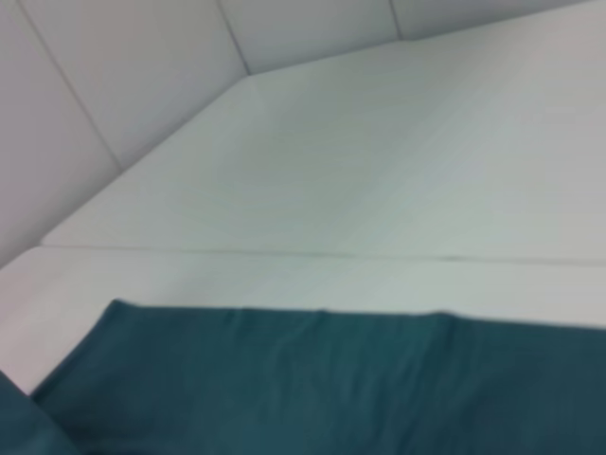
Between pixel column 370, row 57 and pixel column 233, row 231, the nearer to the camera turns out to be pixel column 233, row 231.
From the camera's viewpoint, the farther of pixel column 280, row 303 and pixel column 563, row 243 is pixel column 280, row 303.
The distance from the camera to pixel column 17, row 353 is 633 millimeters.
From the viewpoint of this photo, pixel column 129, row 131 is 1078 millimeters away.
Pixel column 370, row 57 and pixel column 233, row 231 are 500 millimeters apart.
